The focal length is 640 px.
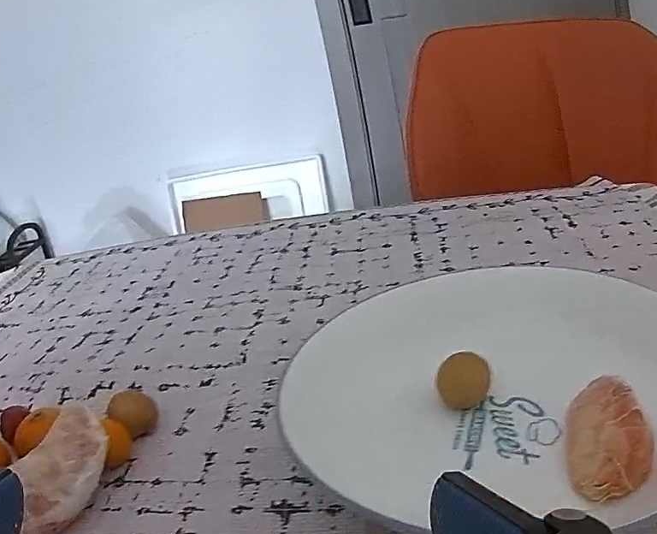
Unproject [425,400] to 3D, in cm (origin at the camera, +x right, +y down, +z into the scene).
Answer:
(4.8, 6.3, 30.4)

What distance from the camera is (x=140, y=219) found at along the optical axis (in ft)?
6.292

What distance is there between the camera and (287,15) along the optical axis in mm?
1676

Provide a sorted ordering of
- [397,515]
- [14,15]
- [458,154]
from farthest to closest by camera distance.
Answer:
[14,15] > [458,154] > [397,515]

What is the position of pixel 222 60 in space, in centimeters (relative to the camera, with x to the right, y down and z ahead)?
(-28.4, -59.0, 173.3)

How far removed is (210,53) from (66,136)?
53.1 centimetres

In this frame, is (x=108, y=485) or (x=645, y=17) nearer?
(x=108, y=485)

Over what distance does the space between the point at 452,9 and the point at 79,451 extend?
64.71 inches

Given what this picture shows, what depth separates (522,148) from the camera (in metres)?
0.813

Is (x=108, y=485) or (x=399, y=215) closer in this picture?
(x=108, y=485)

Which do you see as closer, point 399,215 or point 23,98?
point 399,215

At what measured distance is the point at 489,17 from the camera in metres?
1.631

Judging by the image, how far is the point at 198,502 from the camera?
0.264 metres

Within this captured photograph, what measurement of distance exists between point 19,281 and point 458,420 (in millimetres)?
493

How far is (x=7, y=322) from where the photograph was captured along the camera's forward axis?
504mm

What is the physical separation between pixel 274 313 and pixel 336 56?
1.418 metres

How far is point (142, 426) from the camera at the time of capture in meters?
0.314

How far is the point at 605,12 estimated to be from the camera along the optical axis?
1594mm

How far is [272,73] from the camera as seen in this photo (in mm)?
1742

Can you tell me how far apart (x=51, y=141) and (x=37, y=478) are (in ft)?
5.980

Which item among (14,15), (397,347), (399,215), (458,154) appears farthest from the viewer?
(14,15)

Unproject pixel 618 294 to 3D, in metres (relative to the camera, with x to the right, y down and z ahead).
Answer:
(0.153, 0.012, 0.311)

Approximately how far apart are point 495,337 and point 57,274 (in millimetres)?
450
